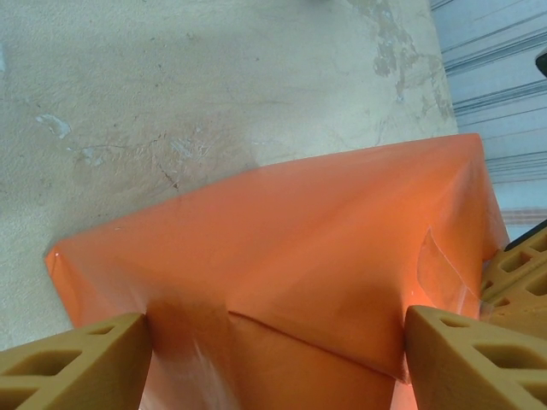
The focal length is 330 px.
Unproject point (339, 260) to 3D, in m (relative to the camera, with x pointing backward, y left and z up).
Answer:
(-0.078, -0.016, -0.013)

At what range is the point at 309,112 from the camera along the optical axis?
30.2 cm

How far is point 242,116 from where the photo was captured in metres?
0.251

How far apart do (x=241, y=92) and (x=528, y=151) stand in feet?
1.840

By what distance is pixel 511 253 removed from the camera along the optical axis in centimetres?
13.3

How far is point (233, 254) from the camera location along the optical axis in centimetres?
8.1

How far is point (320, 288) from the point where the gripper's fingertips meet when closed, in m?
0.029

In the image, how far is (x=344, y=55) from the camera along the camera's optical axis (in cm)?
34.6

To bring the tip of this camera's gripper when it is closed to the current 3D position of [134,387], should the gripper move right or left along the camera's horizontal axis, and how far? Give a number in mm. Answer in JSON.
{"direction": "left", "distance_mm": 35}

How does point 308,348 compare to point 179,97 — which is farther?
point 179,97

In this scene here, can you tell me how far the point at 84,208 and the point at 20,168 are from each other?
0.034 m

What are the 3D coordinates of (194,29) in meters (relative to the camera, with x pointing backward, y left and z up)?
(-0.227, 0.052, 0.119)

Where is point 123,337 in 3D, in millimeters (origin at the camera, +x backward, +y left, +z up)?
(-79, 35, -32)

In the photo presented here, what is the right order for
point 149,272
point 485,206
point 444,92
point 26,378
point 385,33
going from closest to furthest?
point 26,378, point 149,272, point 485,206, point 385,33, point 444,92

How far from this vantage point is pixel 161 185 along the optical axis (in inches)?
8.07

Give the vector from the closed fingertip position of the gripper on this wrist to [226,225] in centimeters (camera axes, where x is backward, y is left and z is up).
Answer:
(-1.1, 1.4, 2.7)

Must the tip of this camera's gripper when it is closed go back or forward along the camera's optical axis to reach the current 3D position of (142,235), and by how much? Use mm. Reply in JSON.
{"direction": "forward", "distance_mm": 25}

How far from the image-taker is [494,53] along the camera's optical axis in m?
0.539

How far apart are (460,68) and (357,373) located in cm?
65.4

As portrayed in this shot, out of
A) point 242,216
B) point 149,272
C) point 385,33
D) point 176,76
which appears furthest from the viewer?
point 385,33

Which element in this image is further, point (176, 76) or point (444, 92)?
point (444, 92)

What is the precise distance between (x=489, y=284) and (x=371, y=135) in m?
0.264

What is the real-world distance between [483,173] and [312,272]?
4.68 inches

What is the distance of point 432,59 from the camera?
501 millimetres

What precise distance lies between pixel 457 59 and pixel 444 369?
0.649 meters

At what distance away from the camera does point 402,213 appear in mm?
97

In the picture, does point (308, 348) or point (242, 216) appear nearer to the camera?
point (308, 348)
